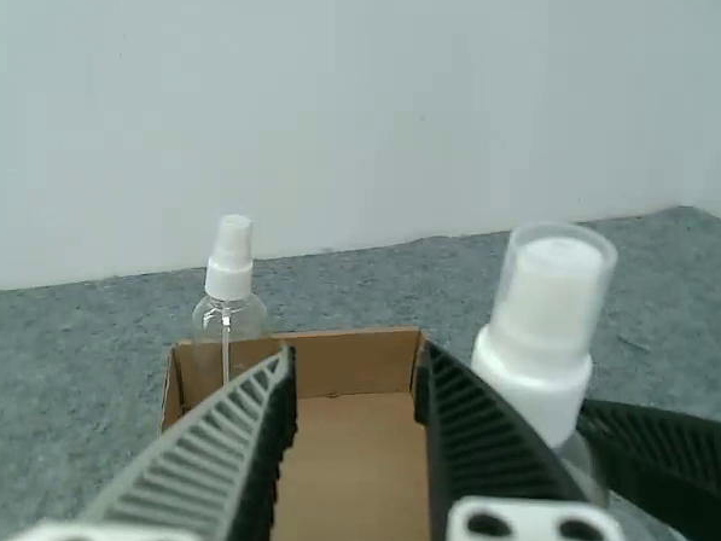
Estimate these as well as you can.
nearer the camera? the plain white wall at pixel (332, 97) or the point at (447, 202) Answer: The plain white wall at pixel (332, 97)
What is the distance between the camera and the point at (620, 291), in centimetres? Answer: 61.8cm
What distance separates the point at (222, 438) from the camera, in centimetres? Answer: 9.6cm
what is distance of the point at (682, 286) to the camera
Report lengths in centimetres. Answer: 63.8cm
